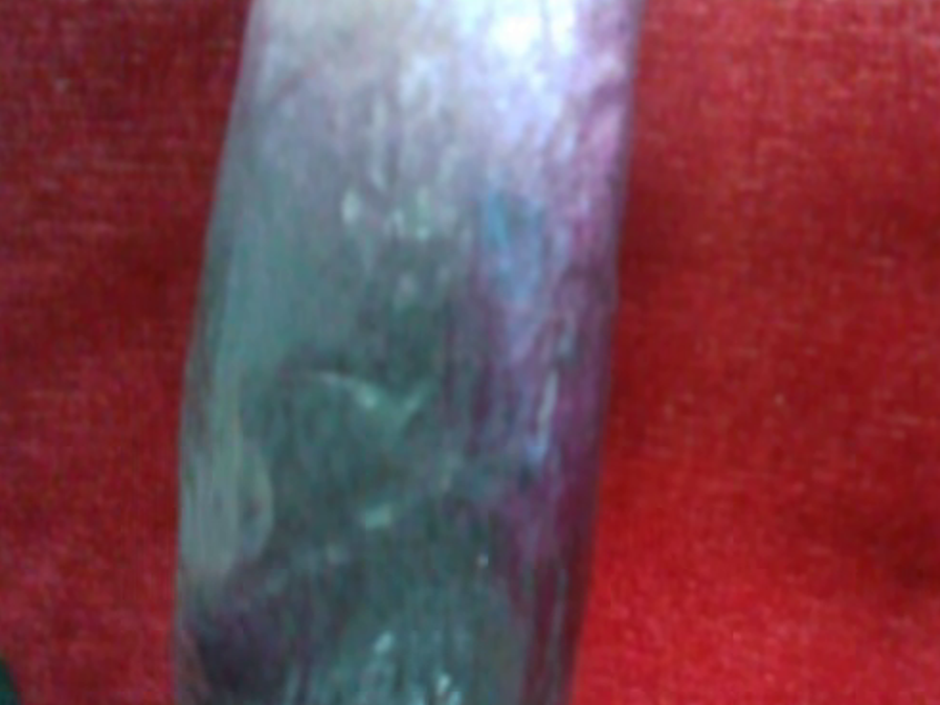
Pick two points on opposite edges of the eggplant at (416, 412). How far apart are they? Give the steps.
Real span: about 4.0 cm
Opposite edges: (185, 393), (599, 428)
Apparent span = sqrt((599 - 185)^2 + (428 - 393)^2) = 415 px
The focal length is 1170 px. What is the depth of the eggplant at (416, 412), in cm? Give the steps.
Depth = focal length * real span / apparent span = 1170 * 4.0 / 415 = 11.3 cm
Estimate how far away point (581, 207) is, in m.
0.10
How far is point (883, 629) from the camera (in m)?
0.15
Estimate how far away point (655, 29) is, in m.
0.13
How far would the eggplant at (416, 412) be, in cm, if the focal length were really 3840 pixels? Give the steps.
Depth = focal length * real span / apparent span = 3840 * 4.0 / 415 = 37.0 cm
